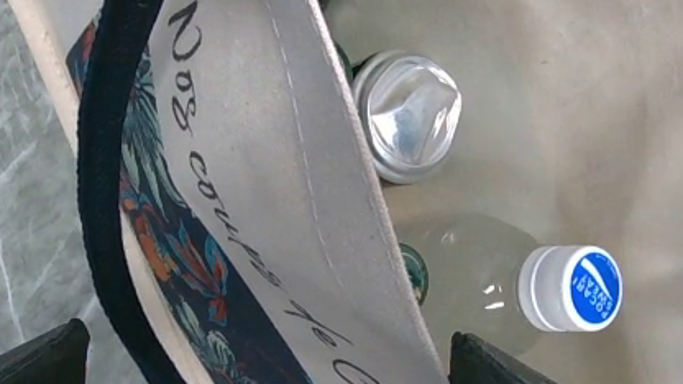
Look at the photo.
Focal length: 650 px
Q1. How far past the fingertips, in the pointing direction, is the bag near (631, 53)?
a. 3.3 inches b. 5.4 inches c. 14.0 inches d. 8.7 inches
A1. b

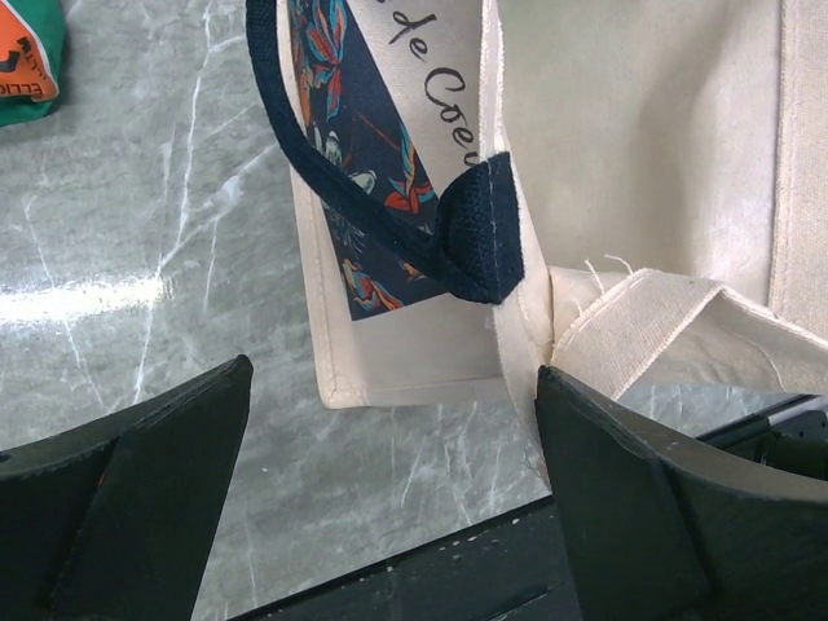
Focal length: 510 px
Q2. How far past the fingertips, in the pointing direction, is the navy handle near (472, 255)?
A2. 0.4 inches

